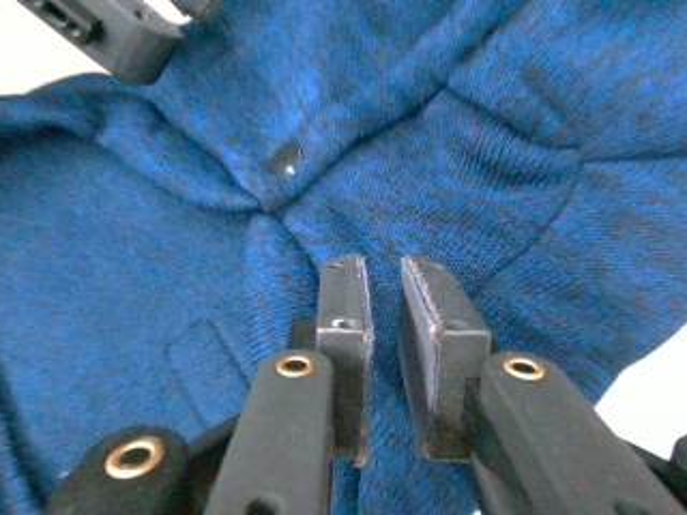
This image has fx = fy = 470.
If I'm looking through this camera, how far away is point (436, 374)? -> 2.7 in
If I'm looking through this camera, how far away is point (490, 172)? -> 4.7 in
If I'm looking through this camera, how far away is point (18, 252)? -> 6.7 in
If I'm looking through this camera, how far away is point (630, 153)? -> 4.3 in
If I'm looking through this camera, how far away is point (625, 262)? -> 3.9 in
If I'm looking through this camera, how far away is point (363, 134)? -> 5.3 in
